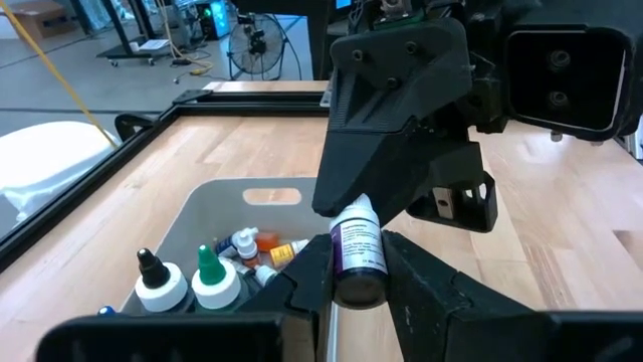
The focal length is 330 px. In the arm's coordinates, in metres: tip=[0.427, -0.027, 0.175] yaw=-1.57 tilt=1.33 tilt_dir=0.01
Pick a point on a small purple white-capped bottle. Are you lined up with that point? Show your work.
Small purple white-capped bottle: at (359, 252)
Where the gripper would land if lowered straight down: (354, 241)
Gap right in the image ≈ 0.000 m
Gap up in the image ≈ -0.011 m
Image right, in the arm's axes = (cos(yaw), sin(yaw)) = (cos(-1.57), sin(-1.57)) = (0.001, -1.000)
Image up, in the arm's axes = (-sin(yaw), cos(yaw)) = (1.000, 0.001)
Move = gap right * image right + gap up * image up = 0.000 * (0.001, -1.000) + (-0.011) * (1.000, 0.001) = (-0.011, 0.000) m
Target = tip + move = (0.427, -0.027) + (-0.011, 0.000) = (0.416, -0.027) m
Distance to move = sqrt((-0.011)^2 + 0.000^2) = 0.011 m
Lined up (within 0.02 m)? 0.011 < 0.02, so yes
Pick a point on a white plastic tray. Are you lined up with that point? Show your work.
White plastic tray: at (216, 205)
Where the gripper would land if lowered straight down: (354, 241)
Gap right in the image ≈ -0.123 m
Gap up in the image ≈ 0.174 m
Image right, in the arm's axes = (cos(yaw), sin(yaw)) = (cos(-1.57), sin(-1.57)) = (0.001, -1.000)
Image up, in the arm's axes = (-sin(yaw), cos(yaw)) = (1.000, 0.001)
Move = gap right * image right + gap up * image up = -0.123 * (0.001, -1.000) + 0.174 * (1.000, 0.001) = (0.174, 0.123) m
Target = tip + move = (0.427, -0.027) + (0.174, 0.123) = (0.601, 0.096) m
Distance to move = sqrt(0.174^2 + 0.123^2) = 0.213 m
Lined up (within 0.02 m)? 0.213 >= 0.02, so no
